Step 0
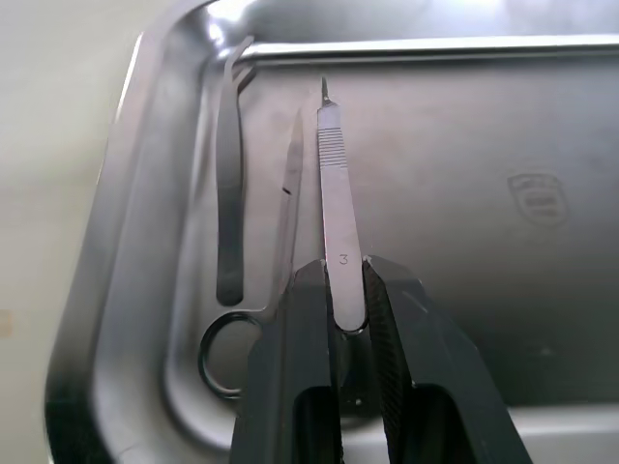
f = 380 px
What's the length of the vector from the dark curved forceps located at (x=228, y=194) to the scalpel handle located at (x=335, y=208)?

Approximately 4.4cm

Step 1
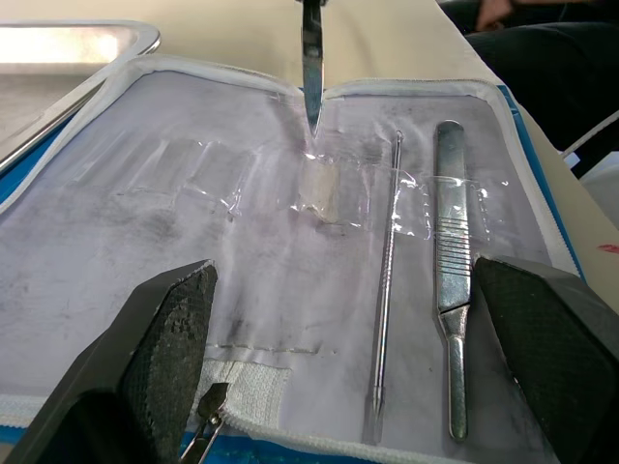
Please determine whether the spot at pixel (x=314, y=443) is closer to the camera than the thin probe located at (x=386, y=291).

Yep

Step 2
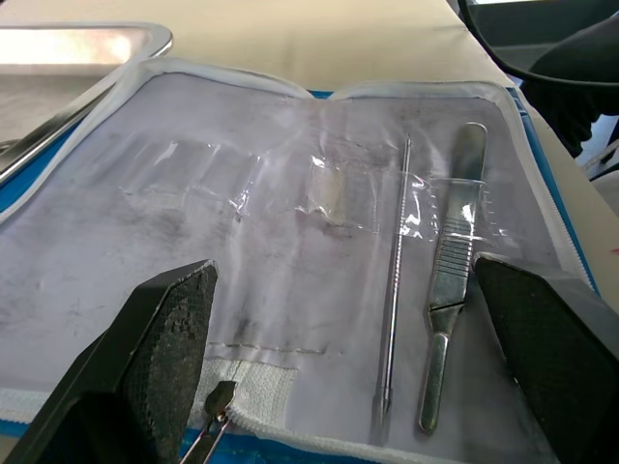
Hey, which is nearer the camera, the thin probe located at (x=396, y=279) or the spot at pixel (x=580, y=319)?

The spot at pixel (x=580, y=319)

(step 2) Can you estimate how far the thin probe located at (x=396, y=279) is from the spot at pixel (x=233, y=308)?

Approximately 4.4cm

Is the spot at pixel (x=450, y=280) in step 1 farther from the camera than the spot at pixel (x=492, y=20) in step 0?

Nope

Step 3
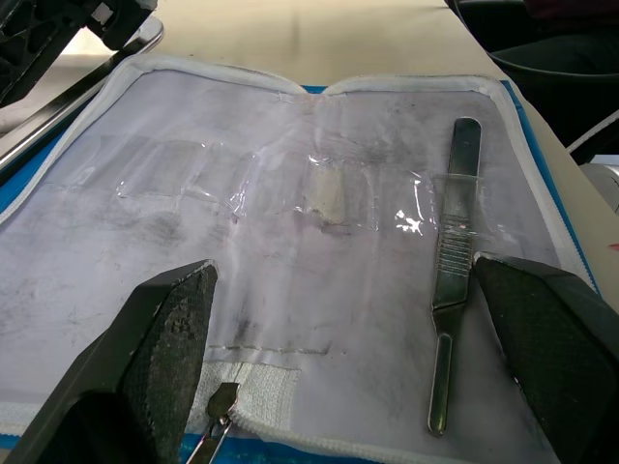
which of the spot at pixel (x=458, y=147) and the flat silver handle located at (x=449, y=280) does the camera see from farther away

The spot at pixel (x=458, y=147)

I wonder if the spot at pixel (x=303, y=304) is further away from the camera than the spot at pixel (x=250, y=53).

Nope

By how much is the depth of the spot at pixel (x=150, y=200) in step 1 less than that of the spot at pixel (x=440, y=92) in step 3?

3.3cm

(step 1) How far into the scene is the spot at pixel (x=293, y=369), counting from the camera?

Approximately 8.8cm

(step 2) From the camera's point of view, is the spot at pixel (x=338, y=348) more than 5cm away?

Yep

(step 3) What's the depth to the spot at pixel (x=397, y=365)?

Approximately 8.7cm

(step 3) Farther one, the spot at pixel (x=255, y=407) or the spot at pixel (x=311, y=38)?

The spot at pixel (x=311, y=38)

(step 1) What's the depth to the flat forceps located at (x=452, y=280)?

Approximately 10.0cm

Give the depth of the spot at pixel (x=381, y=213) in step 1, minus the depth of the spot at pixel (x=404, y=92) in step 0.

-4.1cm

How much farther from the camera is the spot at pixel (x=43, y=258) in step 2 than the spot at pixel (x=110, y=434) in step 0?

2.5cm

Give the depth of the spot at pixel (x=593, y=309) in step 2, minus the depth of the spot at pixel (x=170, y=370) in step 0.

-4.0cm

